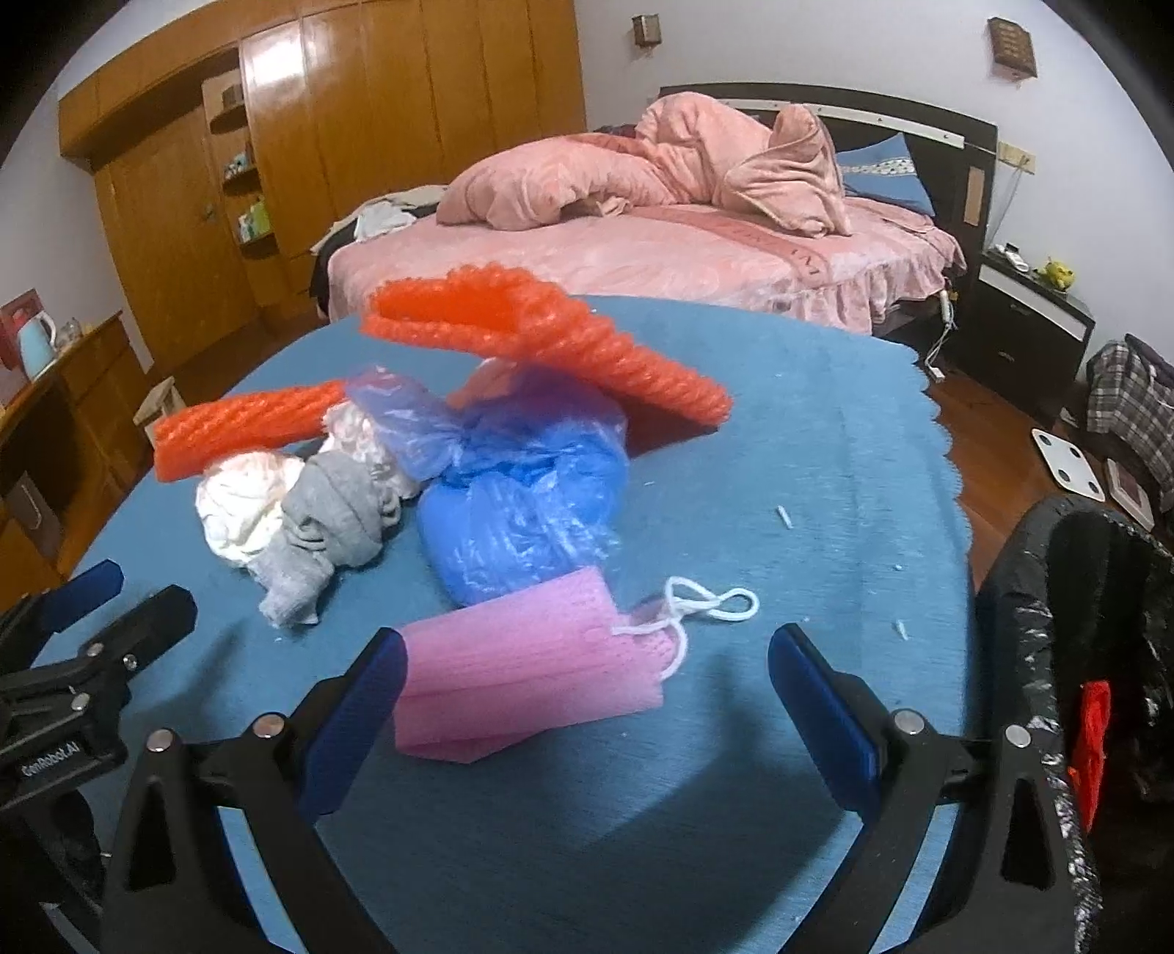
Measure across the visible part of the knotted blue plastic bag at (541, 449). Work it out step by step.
Physical size ~ 7.3 cm
Endpoints: (428, 486), (625, 422)
Size in pixels = sqrt((625 - 428)**2 + (486 - 422)**2) = 207 px
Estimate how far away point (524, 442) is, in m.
0.142
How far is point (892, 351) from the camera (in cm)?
27.7
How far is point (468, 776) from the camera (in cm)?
11.3
